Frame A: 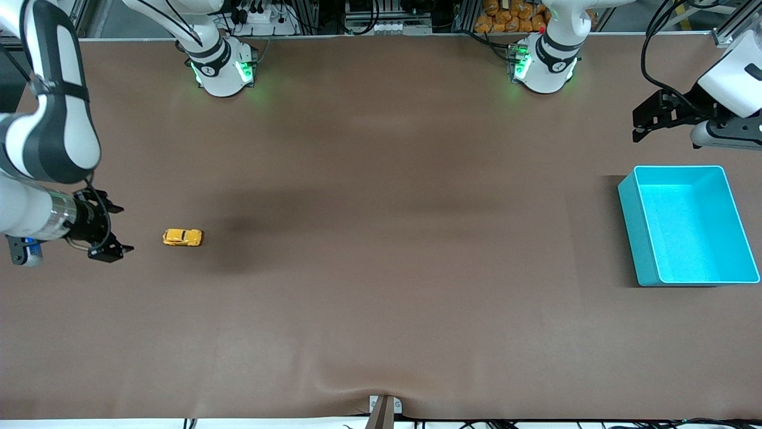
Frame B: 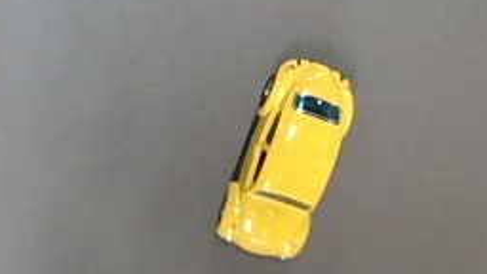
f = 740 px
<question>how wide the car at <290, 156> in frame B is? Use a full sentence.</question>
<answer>Measured across, the car at <290, 156> in frame B comes to 0.048 m.</answer>
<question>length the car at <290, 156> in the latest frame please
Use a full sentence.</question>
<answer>The span of the car at <290, 156> in the latest frame along its longest direction is 0.107 m.</answer>
